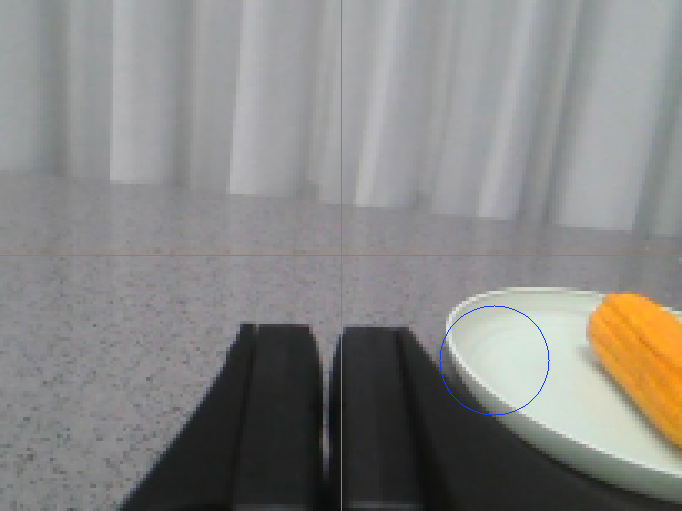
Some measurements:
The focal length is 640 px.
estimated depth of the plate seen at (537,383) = 35.6 centimetres
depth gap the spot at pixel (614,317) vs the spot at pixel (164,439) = 8.6 centimetres
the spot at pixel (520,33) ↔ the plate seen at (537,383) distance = 43.3 centimetres
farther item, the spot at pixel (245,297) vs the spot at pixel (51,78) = the spot at pixel (51,78)
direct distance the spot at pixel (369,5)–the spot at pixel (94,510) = 57.0 centimetres
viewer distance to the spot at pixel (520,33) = 65.8 centimetres
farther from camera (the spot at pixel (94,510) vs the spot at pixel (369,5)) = the spot at pixel (369,5)
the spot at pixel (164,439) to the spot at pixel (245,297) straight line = 16.7 centimetres
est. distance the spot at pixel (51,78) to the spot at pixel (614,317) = 62.3 centimetres
